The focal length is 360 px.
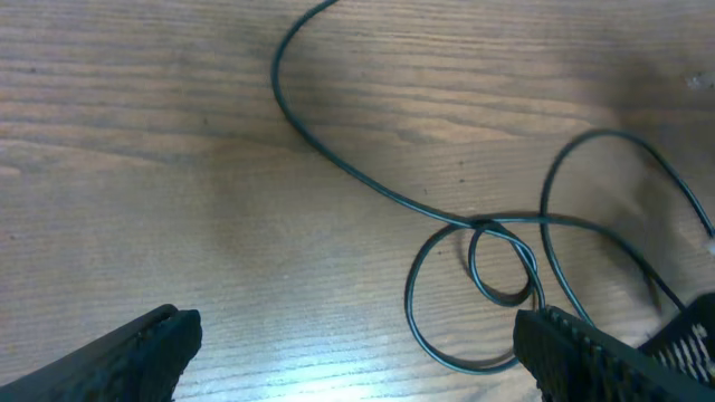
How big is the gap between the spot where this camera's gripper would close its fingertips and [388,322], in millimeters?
161

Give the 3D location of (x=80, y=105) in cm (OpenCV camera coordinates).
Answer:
(-17.7, -6.1, 22.7)

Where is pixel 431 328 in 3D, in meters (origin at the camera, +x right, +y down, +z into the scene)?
(0.050, 0.089, 0.253)

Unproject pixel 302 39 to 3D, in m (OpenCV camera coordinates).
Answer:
(-0.043, -0.120, 0.268)

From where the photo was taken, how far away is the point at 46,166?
21.7cm

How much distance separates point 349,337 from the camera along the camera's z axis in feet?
0.788

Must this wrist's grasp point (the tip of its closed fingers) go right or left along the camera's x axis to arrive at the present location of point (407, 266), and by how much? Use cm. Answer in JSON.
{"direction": "right", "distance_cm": 3.4}

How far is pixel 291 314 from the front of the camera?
0.770 feet

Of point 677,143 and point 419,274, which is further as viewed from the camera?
point 677,143

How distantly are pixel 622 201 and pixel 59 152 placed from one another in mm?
420

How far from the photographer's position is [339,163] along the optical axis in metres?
0.257

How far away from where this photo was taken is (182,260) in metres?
0.226

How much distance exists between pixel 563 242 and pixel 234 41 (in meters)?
0.294

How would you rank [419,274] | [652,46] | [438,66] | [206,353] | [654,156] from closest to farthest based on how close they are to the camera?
[206,353] < [419,274] < [438,66] < [654,156] < [652,46]

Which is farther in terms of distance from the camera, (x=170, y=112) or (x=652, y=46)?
(x=652, y=46)

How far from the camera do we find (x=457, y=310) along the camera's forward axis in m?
0.260

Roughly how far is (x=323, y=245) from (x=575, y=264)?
20.3cm

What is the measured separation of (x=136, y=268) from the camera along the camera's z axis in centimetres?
21.9

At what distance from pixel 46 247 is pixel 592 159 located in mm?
401

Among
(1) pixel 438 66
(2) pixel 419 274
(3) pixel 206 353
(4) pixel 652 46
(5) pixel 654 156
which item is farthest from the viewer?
(4) pixel 652 46

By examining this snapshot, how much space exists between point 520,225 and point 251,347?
8.42 inches

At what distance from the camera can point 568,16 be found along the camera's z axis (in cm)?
33.0

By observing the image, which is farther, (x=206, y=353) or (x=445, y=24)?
(x=445, y=24)

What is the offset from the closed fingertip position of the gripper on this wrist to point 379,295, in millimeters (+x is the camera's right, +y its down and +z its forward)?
(14, 31, 154)

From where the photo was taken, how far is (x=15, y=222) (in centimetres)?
20.9

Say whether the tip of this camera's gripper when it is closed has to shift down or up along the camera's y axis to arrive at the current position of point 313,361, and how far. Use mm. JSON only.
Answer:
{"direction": "down", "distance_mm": 69}

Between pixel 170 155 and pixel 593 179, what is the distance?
12.97 inches
